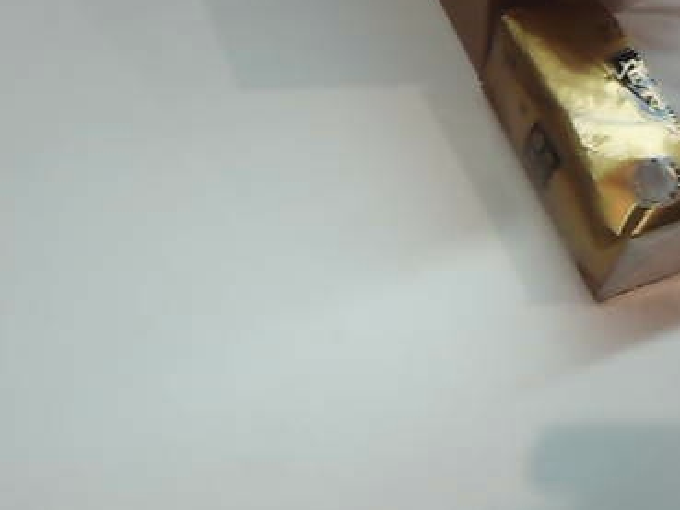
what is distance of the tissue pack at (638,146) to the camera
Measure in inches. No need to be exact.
14 inches
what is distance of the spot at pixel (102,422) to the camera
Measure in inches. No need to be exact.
15 inches
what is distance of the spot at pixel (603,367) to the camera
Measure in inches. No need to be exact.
15 inches
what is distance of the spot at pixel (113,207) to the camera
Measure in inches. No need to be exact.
17 inches
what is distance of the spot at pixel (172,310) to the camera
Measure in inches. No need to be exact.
16 inches
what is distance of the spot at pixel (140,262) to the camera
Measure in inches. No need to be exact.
16 inches
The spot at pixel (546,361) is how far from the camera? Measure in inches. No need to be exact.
15 inches
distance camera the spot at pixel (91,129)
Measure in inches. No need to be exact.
18 inches
